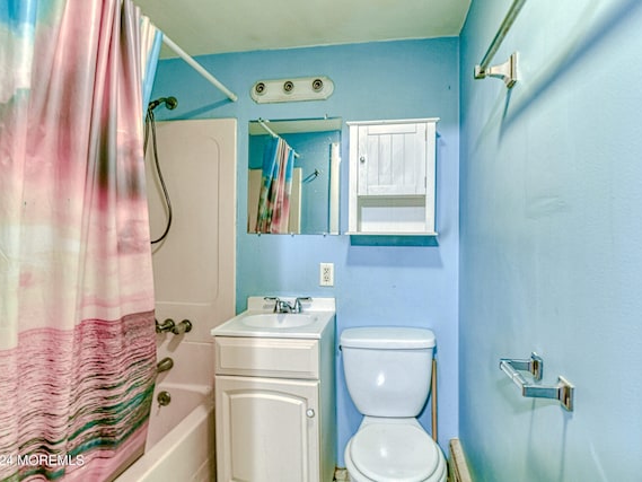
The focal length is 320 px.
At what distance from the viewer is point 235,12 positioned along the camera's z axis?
5.16ft

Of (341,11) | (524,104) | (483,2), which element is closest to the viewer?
(524,104)

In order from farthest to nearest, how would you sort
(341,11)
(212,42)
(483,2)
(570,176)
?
1. (212,42)
2. (341,11)
3. (483,2)
4. (570,176)

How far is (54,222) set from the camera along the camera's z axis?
2.75 feet

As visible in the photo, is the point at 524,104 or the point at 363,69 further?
the point at 363,69

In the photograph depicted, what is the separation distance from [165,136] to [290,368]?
1559mm

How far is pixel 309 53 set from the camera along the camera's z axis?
1835 millimetres

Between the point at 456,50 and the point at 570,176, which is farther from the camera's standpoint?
the point at 456,50

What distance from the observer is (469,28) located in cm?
146

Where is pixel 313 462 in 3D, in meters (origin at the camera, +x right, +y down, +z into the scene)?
(-0.03, 0.93, 1.36)

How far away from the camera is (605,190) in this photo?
52 centimetres

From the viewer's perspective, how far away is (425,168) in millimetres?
1609

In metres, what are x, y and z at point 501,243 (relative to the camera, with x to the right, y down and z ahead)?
(0.58, 0.01, 1.02)

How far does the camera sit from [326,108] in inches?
71.8

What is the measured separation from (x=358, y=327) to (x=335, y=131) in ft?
3.60

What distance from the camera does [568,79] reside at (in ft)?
2.05

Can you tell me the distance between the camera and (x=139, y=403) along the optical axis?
109 centimetres

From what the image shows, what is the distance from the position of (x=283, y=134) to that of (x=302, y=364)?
49.3 inches

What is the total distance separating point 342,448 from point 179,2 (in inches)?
95.0

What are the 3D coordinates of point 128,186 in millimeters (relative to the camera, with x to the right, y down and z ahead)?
(-613, -173, 1054)

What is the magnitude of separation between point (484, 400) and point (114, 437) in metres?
1.25

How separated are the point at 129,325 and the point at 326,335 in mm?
836
